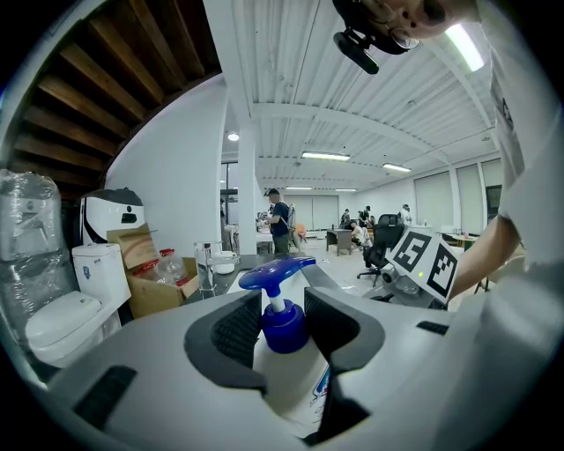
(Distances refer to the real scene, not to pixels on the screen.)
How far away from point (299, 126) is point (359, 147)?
170.2 centimetres

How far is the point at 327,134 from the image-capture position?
7.861ft

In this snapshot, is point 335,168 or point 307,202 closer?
point 335,168

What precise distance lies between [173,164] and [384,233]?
9.021 ft

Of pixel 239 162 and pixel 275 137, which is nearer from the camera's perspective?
pixel 239 162

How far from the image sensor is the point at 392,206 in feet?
12.79

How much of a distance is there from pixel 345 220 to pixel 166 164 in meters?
4.55

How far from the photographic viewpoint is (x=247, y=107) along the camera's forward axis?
4.658 ft

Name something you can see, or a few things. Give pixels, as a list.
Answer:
- blue pump (285,329)
- bottle (295,374)

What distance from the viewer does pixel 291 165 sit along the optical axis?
366.6cm

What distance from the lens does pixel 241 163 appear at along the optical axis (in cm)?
191.4

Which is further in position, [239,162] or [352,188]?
[352,188]

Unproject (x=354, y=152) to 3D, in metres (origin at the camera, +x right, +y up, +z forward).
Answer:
(1.974, 1.906, 3.051)

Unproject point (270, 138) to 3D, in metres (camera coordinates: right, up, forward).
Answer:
(-0.220, 1.846, 2.587)

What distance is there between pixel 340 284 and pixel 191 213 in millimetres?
2330

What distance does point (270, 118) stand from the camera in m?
1.96

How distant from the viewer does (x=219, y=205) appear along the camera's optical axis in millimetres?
1180

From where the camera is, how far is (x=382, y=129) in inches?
70.57
